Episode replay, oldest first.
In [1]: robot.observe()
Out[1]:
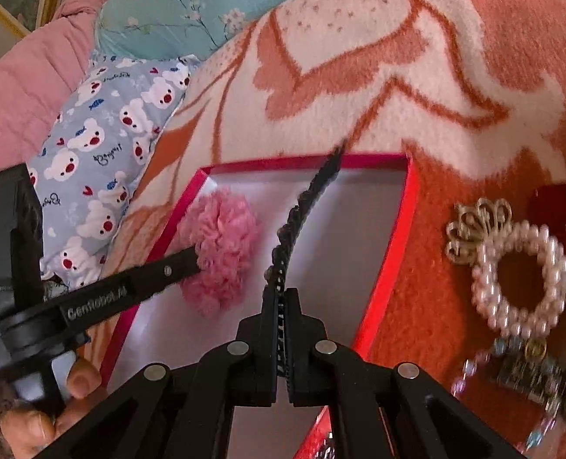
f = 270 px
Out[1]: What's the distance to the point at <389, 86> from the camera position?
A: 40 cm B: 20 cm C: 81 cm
B

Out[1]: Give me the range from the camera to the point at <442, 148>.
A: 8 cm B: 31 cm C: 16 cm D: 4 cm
C

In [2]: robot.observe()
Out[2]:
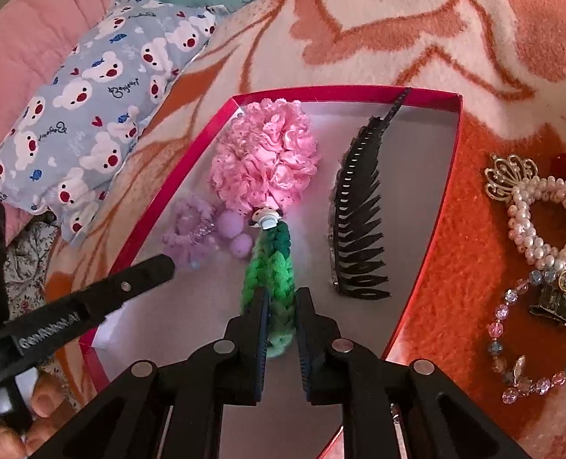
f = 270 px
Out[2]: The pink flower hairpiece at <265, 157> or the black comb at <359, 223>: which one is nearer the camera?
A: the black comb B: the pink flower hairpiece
A

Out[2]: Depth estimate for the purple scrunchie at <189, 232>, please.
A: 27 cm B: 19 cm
B

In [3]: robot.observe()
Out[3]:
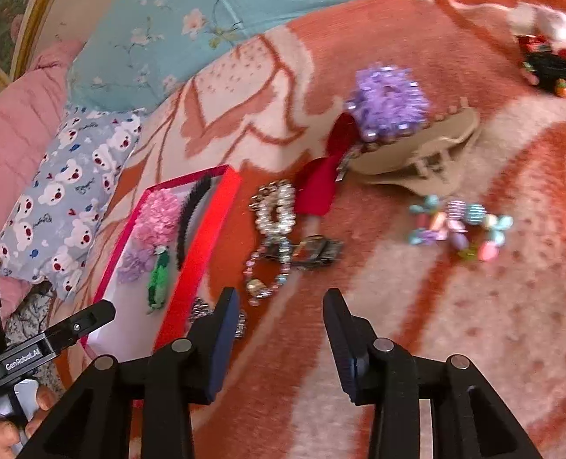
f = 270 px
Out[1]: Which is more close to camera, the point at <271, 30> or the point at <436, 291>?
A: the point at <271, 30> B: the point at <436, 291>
B

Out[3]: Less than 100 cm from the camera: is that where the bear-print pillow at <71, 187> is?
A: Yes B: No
A

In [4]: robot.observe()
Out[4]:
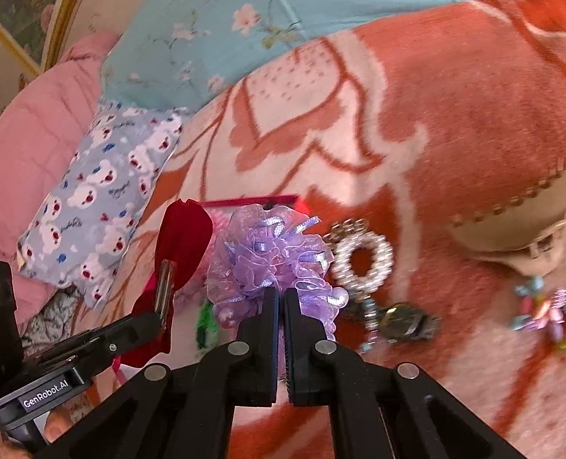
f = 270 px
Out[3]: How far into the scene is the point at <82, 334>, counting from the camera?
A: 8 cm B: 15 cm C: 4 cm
B

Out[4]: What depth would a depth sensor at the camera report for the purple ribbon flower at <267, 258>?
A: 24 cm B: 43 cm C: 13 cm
C

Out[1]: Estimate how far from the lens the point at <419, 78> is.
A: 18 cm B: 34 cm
A

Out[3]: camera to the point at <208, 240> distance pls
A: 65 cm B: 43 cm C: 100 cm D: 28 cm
D

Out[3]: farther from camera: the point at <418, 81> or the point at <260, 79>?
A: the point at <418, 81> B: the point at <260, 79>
B

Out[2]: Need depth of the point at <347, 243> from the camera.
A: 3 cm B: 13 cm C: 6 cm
B

